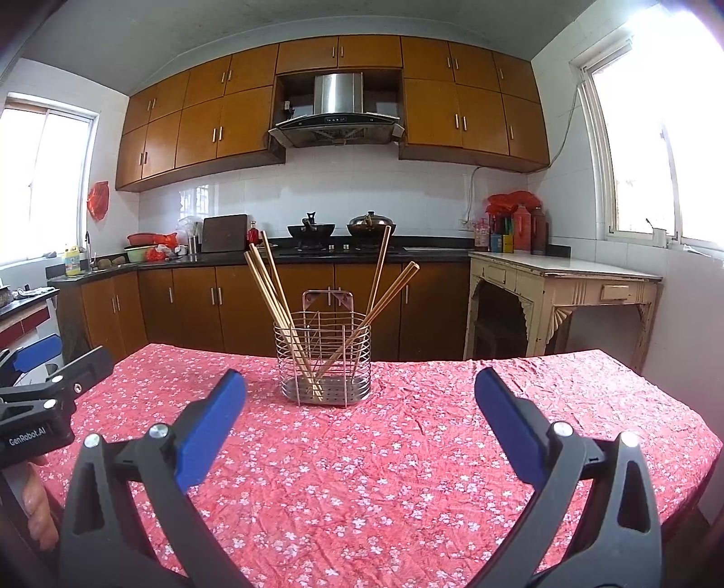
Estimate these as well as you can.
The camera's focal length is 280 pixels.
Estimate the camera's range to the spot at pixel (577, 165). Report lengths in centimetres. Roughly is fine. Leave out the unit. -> 124
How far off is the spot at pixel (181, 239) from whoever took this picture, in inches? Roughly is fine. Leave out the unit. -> 78
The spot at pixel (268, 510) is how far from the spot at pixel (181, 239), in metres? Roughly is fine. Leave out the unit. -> 2.40
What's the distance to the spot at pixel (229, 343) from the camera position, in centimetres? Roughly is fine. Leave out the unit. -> 166
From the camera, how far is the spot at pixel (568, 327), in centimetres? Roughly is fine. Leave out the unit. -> 148
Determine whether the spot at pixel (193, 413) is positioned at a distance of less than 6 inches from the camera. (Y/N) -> Y
